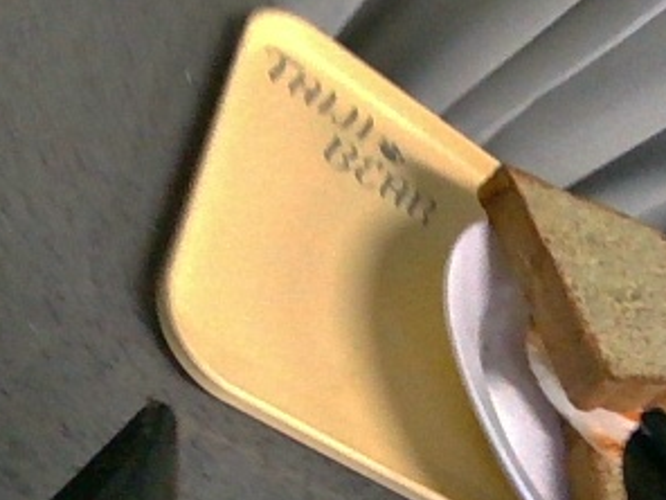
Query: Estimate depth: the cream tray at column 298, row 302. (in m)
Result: Roughly 0.363 meters from the viewpoint.
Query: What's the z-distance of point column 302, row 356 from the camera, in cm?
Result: Its depth is about 34.3 centimeters.
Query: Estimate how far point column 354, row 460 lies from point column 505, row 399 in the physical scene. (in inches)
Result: Straight line: 3.5 inches.
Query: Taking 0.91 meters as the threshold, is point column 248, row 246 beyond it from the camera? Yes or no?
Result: no
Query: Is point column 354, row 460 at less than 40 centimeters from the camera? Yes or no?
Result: yes
